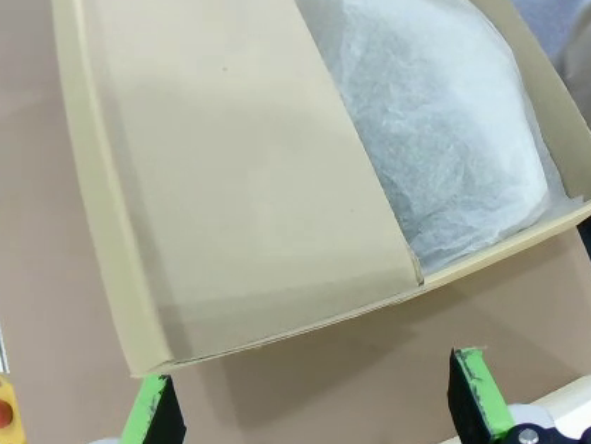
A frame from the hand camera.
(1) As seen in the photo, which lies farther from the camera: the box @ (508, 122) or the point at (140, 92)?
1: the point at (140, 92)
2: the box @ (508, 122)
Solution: 2
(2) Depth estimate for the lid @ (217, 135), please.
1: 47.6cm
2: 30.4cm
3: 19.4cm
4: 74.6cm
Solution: 2
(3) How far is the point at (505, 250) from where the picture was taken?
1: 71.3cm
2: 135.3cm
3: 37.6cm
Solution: 3
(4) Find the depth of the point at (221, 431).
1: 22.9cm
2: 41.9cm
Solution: 2
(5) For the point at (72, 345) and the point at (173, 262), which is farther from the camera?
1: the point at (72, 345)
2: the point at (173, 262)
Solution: 1
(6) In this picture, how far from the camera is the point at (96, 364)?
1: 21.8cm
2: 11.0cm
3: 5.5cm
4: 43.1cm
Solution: 4
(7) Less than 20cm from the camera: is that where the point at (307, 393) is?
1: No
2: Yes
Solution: 1
